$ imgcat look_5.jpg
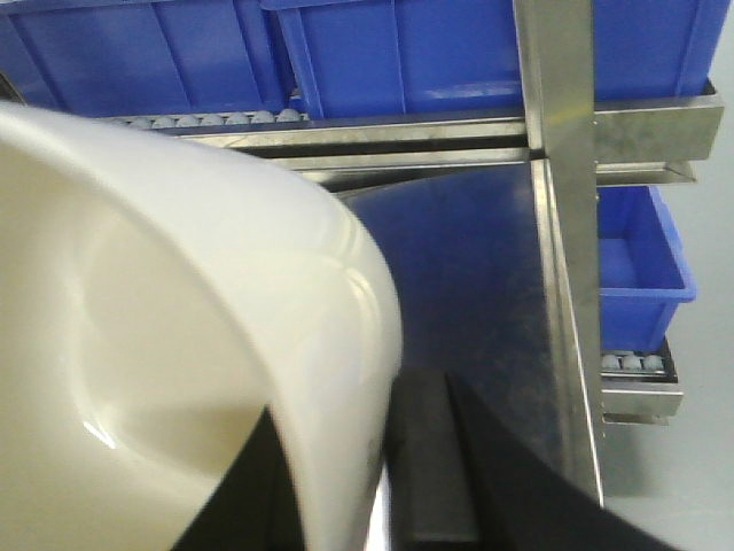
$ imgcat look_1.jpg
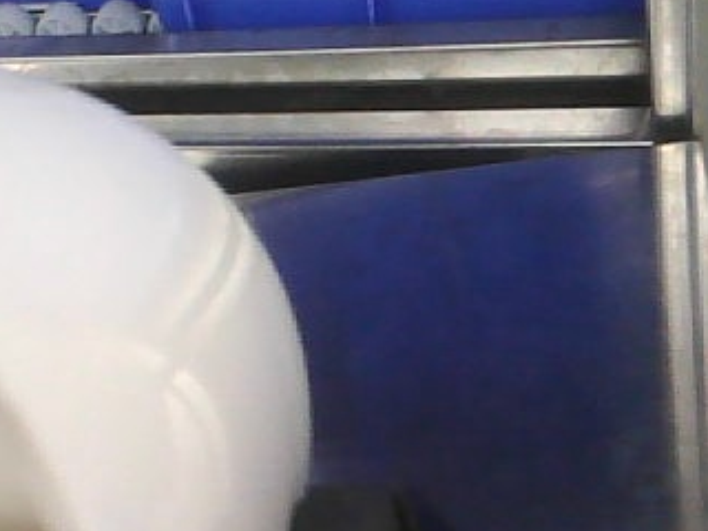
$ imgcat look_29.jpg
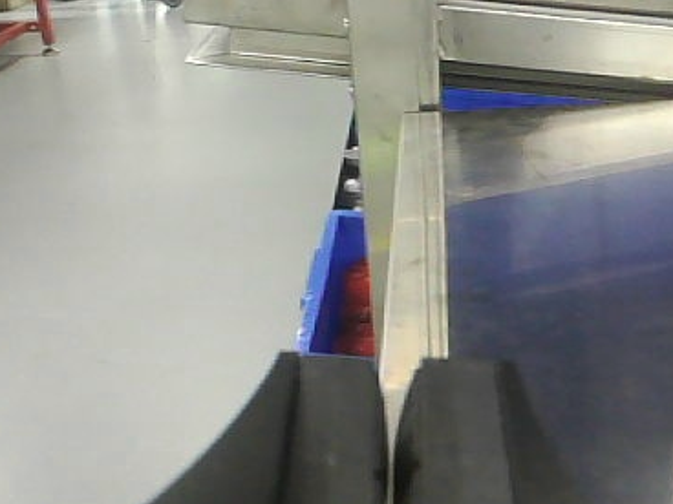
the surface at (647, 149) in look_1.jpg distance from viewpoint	51.3 cm.
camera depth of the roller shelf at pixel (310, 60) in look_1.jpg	56.5 cm.
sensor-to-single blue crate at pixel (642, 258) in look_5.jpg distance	105.8 cm.
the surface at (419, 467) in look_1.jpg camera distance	40.5 cm.
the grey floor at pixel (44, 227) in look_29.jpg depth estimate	220.3 cm.
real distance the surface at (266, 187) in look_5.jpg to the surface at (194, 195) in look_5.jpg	2.0 cm.
